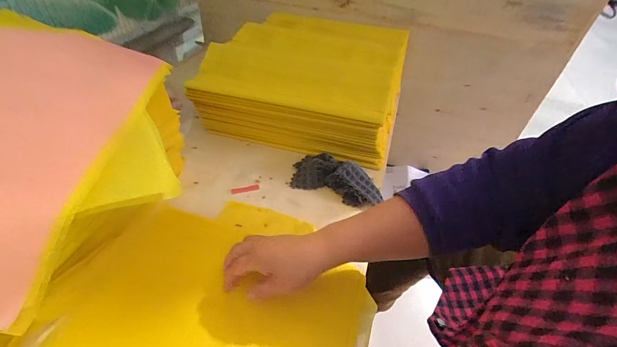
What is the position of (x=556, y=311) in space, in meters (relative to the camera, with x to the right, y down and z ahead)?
(0.159, 0.089, 0.192)

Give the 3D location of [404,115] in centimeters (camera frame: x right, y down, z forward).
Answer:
(29.1, -17.7, 91.9)

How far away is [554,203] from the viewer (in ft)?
1.021

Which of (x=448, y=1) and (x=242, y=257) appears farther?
(x=448, y=1)

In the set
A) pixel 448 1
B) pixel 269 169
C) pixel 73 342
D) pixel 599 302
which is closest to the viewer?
pixel 599 302

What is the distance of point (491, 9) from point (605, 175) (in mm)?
713

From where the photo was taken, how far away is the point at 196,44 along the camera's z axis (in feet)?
3.327

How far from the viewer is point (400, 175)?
3.200 ft

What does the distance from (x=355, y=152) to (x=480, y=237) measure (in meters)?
0.272

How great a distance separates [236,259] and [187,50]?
0.886 meters

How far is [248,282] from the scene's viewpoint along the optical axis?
34.9 cm

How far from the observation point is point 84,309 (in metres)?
0.347

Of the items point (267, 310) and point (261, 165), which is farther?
point (261, 165)

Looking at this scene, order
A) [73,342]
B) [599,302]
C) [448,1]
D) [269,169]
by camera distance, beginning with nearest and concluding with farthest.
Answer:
[599,302]
[73,342]
[269,169]
[448,1]

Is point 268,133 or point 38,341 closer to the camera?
point 38,341

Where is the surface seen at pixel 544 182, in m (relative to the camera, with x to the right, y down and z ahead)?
(0.238, 0.010, 0.305)

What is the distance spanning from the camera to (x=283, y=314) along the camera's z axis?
1.171 feet

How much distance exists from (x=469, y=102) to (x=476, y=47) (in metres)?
0.149

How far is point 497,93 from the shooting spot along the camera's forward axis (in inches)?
32.69

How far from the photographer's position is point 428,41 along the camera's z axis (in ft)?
2.574

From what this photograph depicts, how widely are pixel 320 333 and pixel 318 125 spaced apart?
33.0 cm

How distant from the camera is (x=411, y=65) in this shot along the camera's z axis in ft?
2.664

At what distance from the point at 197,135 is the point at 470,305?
566 millimetres
